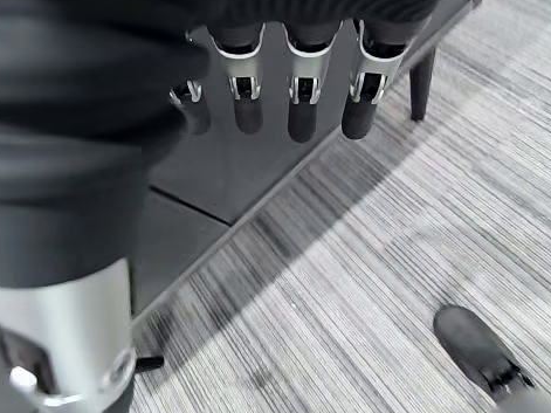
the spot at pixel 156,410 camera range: 643 mm
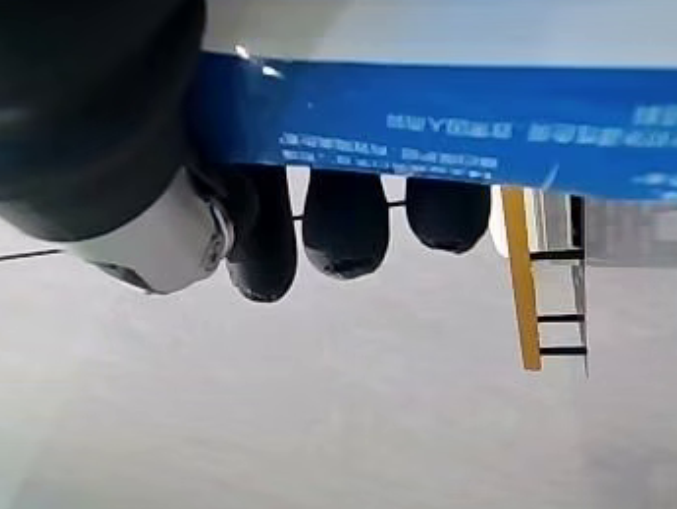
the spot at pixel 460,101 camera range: 73 mm
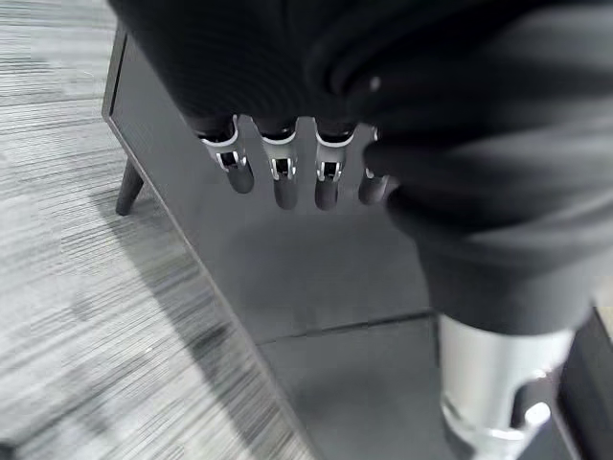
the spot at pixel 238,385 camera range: 638 mm
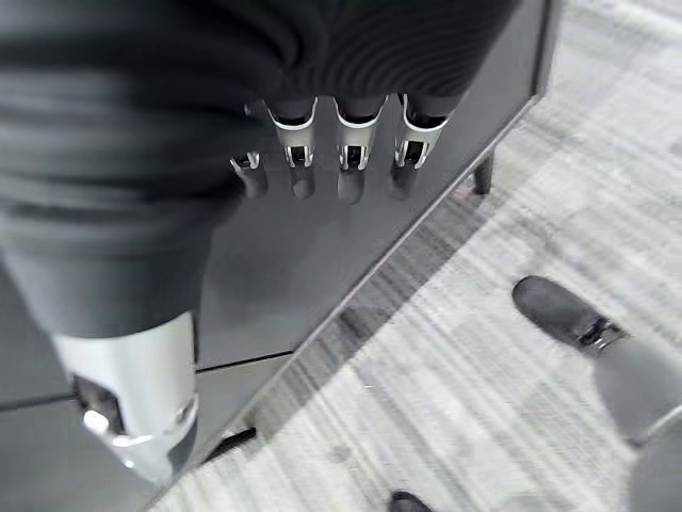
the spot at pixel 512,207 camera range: 544 mm
